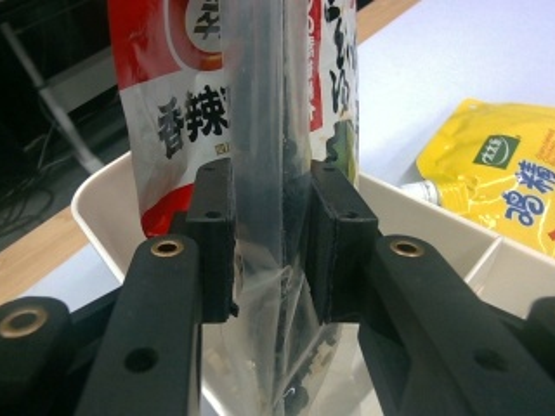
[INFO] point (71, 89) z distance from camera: 55 inches
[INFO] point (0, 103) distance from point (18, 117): 4 inches
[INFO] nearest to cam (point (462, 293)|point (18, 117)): point (462, 293)
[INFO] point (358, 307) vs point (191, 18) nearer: point (358, 307)
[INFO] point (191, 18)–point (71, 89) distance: 58 inches
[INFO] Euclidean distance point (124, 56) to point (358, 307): 5 inches
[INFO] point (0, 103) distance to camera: 53 inches
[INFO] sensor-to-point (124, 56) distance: 6 inches
